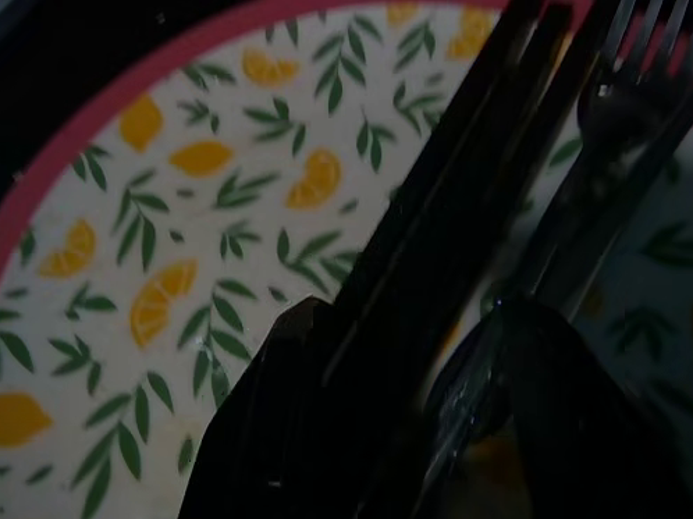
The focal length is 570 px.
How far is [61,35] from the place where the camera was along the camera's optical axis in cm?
23.1

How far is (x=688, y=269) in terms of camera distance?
4.85 inches

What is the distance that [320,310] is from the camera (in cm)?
10.8

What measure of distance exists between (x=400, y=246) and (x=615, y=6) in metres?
0.090

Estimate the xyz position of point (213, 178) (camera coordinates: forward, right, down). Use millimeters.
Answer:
(169, -39, -24)

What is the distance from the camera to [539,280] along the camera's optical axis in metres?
0.119

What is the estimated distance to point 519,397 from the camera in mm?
87

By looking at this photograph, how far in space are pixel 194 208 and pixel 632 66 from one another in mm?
124

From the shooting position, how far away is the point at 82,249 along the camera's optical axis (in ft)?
0.536

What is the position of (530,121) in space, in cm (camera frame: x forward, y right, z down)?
(13.4, 4.4, -3.3)

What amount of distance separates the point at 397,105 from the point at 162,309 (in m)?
0.088

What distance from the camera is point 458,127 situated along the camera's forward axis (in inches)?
5.62

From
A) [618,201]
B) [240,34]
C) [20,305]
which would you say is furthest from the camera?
[240,34]

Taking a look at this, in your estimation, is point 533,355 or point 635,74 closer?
point 533,355

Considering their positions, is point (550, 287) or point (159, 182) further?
point (159, 182)

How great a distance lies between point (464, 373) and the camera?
0.111 meters

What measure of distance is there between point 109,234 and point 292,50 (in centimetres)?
8.0
